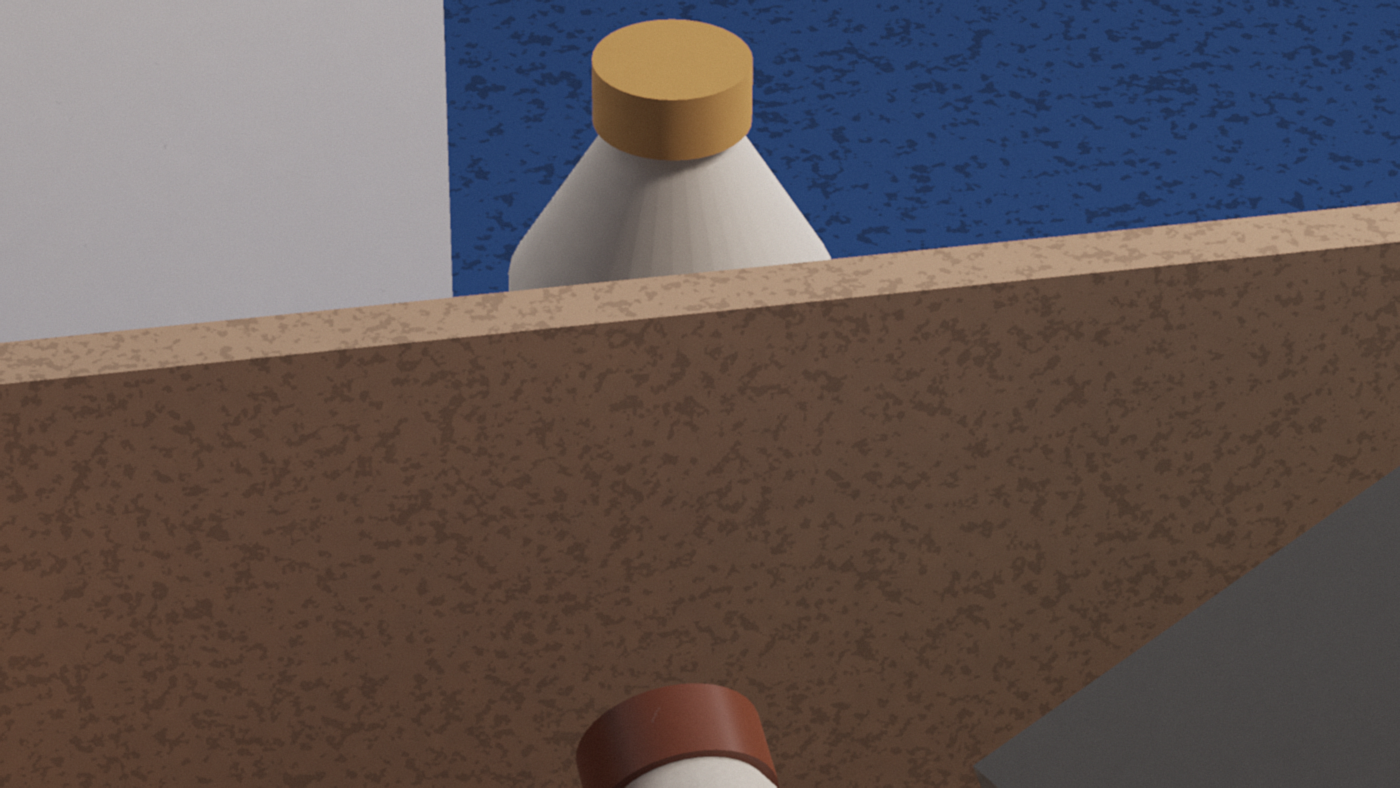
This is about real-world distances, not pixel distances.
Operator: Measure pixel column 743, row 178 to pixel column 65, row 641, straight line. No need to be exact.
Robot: Around 17 cm.
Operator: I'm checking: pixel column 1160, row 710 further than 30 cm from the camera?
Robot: yes
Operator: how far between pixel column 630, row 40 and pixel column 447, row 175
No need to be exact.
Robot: I get 32 cm.
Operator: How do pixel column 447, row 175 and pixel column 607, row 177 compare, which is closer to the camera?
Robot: Pretty sure it's pixel column 607, row 177.
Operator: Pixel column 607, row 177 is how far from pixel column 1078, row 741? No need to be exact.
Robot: About 21 cm.
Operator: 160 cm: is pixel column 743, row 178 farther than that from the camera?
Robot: no
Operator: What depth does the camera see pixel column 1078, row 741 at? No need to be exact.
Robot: Close to 59 cm.
